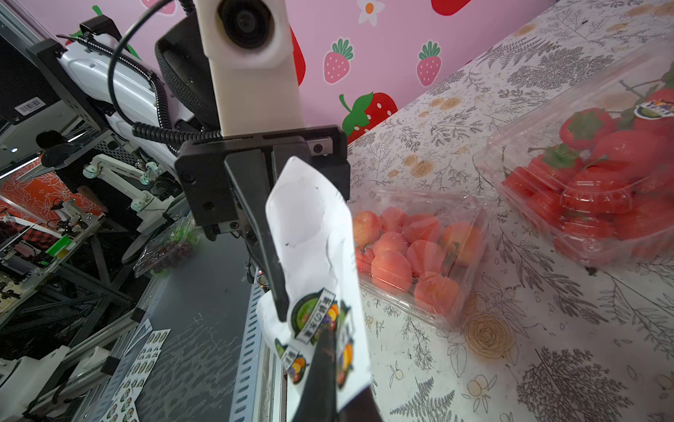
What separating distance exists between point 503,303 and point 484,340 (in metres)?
0.039

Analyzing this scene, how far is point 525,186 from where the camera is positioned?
0.245 m

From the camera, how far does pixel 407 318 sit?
0.929ft

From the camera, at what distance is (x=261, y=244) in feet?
0.350

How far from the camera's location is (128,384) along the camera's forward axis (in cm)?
48.4

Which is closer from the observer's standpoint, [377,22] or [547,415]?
[547,415]

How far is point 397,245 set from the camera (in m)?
0.288

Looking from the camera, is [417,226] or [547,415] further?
[417,226]

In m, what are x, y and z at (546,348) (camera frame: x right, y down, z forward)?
(0.172, 0.104, 0.208)

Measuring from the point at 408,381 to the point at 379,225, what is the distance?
160 millimetres

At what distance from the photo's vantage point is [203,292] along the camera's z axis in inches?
21.82

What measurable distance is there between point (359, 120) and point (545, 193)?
20.58 inches

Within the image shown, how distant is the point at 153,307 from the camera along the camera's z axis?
64.2cm

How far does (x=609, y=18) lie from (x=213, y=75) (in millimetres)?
649

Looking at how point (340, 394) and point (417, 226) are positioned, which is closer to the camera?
point (340, 394)

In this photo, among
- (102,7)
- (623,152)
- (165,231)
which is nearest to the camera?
(623,152)

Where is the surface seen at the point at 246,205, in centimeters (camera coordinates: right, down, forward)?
(-4.3, -0.3, 11.7)

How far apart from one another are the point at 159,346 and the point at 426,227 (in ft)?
1.872

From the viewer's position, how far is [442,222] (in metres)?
0.279

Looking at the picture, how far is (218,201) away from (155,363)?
515 millimetres

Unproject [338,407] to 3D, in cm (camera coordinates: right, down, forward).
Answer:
(0.0, 4.5, 6.3)

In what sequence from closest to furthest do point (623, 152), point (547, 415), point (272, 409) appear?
point (547, 415)
point (623, 152)
point (272, 409)

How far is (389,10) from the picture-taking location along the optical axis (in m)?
0.560
